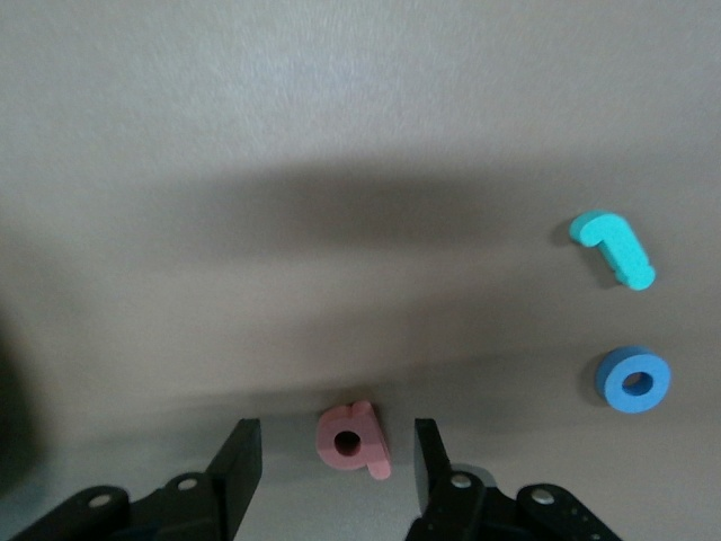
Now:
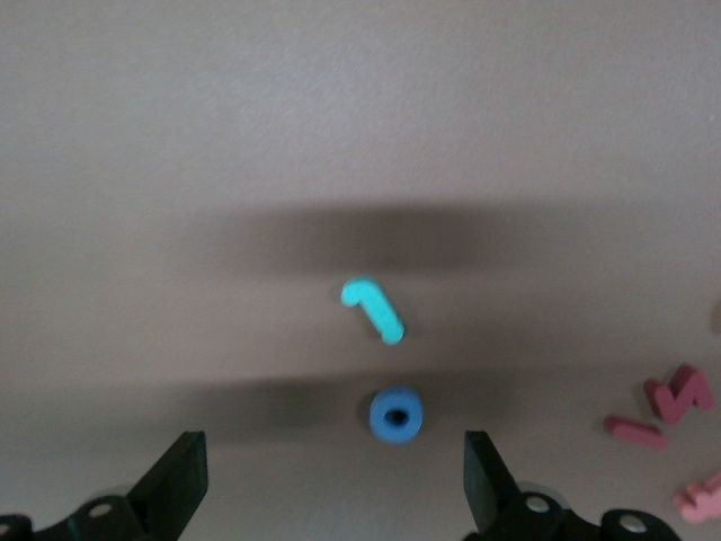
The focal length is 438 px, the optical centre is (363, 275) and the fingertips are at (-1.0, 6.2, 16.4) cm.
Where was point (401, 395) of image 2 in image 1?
[642, 355]
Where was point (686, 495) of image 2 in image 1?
out of view
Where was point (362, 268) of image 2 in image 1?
[597, 200]
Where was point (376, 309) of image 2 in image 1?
[623, 248]
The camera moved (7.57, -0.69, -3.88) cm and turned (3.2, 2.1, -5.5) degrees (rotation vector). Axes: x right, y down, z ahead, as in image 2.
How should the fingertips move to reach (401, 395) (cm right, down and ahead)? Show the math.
In image 1: (642, 355)
Lens distortion: small
Without the rotation = (642, 355) rotated by (-3.2, -2.1, 5.5) degrees = (614, 404)
Shift in x = 614 − 401 = 213 px
Pixels from centre = 614 − 363 = 251 px
Depth = (focal length × move right − pixels from centre × move ahead) / shift = (438 × 7.57 − 251 × (-3.88)) / 213 = (3315.66 − (-973.88)) / 213 = 4289.54 / 213 = 20.1 cm
Right of the camera = (x − centre x) × depth / focal length = (401 − 363) × 20.1 / 438 = 1.7 cm
Down from the camera = (y − centre y) × depth / focal length = (395 − 275) × 20.1 / 438 = 5.5 cm
From the fingertips = (right, down, depth) − fingertips = (1.7, 5.5, 20.1) − (-1.0, 6.2, 16.4) = (2.7, -0.7, 3.7) cm
Would closing now pinch that exact spot? no
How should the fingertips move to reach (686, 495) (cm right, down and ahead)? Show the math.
In image 1: out of view, so can't triangulate
Depth by eye ≈ 21.9 cm
Right of the camera ≈ 16.3 cm
Down from the camera ≈ 11.1 cm
From the fingertips = (right, down, depth) − fingertips = (16.3, 11.1, 21.9) − (-1.0, 6.2, 16.4) = (17.3, 4.9, 5.5) cm
Would closing now pinch that exact spot? no
